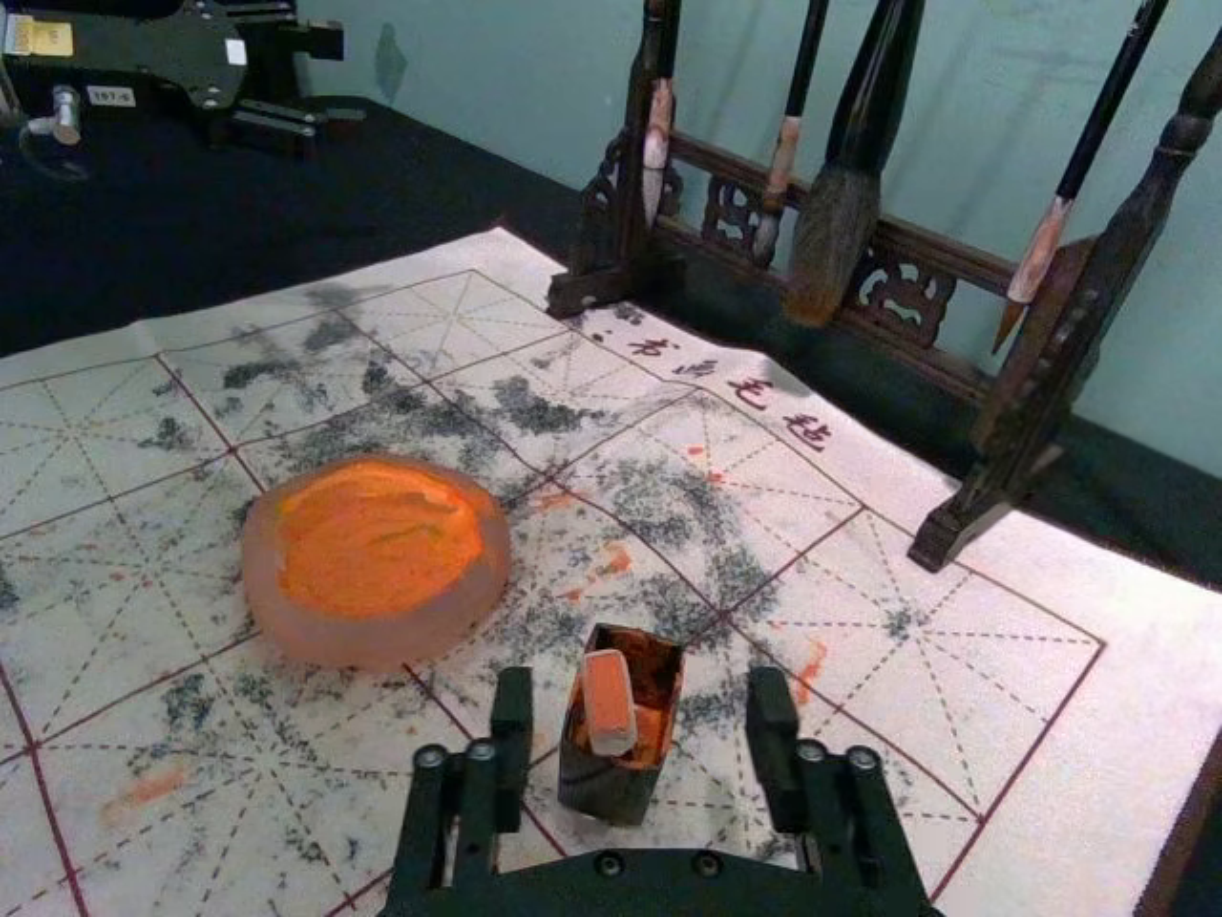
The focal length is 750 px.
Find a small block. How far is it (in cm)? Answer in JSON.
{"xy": [604, 669], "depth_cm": 17.4}
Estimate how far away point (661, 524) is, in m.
0.303
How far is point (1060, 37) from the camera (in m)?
0.353
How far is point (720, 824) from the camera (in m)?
0.215
